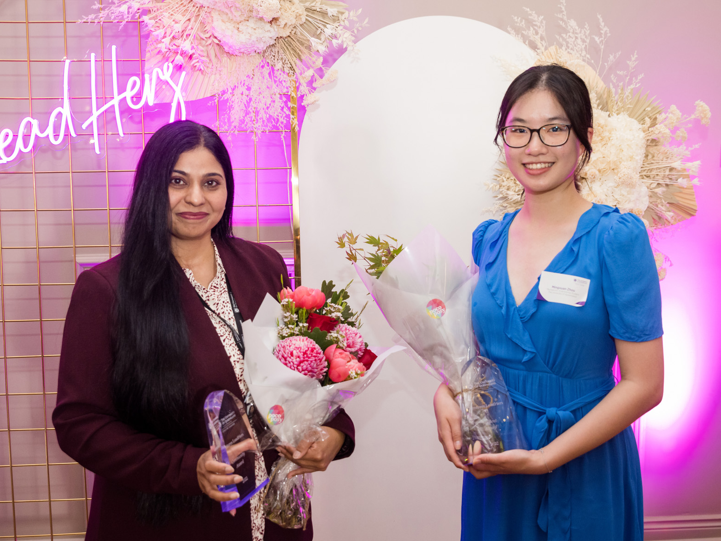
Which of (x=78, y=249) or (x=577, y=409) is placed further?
(x=78, y=249)

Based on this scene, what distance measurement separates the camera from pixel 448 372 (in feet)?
4.77

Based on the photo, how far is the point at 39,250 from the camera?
2565 mm

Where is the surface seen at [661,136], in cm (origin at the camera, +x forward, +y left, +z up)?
(221, -116, 52)

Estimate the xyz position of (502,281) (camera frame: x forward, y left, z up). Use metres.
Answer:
(1.49, -0.37, -0.03)

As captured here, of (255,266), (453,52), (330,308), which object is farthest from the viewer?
(453,52)

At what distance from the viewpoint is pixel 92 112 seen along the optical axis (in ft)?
7.85

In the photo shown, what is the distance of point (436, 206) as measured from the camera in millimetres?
2410

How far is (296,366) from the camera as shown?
4.09ft

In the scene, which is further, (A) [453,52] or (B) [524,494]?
(A) [453,52]

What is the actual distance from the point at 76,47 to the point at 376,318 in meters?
1.79

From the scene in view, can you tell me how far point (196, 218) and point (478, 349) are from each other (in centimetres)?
84

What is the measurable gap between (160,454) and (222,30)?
59.5 inches

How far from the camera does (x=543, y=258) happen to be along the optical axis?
146cm

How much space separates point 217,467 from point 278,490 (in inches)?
10.8

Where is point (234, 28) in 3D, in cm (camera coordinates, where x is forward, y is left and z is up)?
(209, 47, 90)

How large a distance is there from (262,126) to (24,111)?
3.66 feet

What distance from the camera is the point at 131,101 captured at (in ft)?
7.55

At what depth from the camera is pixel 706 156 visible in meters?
2.79

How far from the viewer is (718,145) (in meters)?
2.79

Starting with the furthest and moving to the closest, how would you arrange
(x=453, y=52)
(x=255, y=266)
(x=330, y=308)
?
(x=453, y=52) → (x=255, y=266) → (x=330, y=308)

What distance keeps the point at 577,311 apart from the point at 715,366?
6.63ft

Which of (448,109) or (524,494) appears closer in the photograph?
(524,494)
